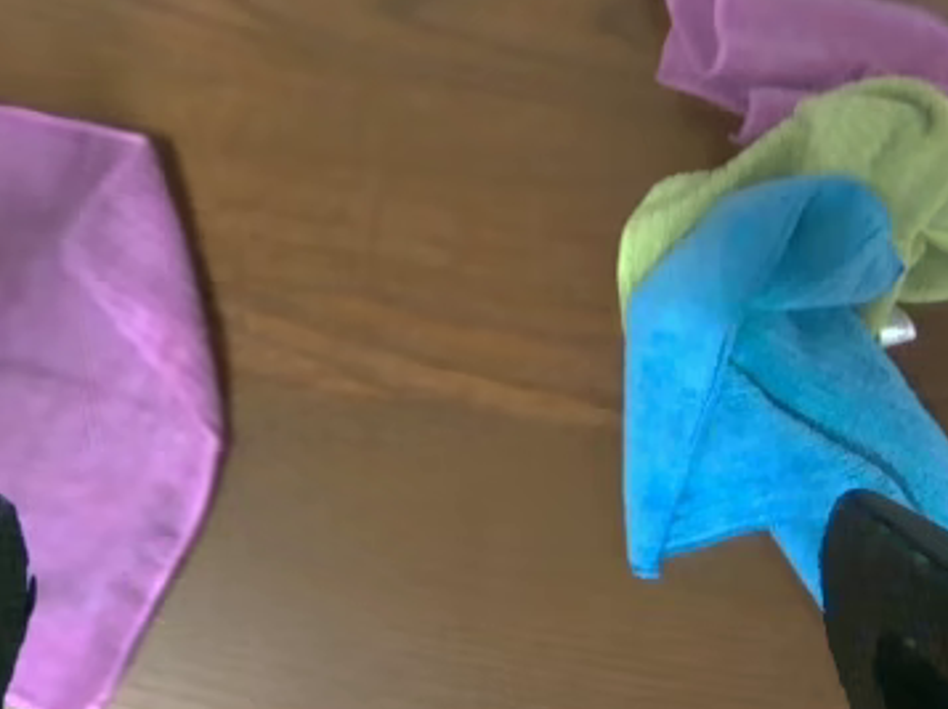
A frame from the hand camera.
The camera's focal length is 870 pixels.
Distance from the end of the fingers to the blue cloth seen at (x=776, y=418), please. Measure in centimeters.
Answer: 35.7
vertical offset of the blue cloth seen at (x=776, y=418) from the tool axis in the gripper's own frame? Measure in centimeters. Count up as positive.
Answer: -17.0
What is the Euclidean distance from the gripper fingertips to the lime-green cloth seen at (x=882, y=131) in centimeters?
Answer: 42.0
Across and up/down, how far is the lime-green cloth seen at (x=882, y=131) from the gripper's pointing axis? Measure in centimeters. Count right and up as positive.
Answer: 23.3, -5.5
